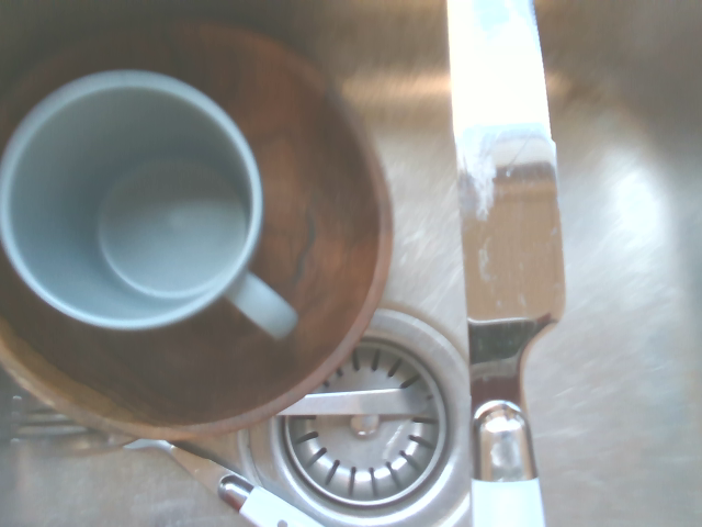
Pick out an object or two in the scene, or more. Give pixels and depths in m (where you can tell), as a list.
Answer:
- wooden bowl (320, 210)
- strainer (365, 441)
- white-handled fork (202, 467): 0.316 m

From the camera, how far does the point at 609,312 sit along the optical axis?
333mm

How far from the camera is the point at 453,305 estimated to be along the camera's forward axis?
328 millimetres

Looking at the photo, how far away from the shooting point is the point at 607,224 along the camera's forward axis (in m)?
0.339

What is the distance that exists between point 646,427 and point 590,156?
13.7 cm

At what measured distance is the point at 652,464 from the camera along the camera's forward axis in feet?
1.065

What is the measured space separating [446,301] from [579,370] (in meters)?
0.072

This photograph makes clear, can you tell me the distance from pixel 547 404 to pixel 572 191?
4.24 inches

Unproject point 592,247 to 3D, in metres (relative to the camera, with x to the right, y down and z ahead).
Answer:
(0.121, -0.005, 0.337)

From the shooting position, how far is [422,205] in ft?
1.091

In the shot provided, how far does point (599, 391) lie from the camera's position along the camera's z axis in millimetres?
325

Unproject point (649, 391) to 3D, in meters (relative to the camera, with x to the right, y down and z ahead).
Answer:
(0.146, 0.066, 0.329)

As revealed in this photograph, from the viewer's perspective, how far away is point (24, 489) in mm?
316

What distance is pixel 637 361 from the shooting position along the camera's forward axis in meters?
0.330

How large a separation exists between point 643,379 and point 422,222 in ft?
0.434
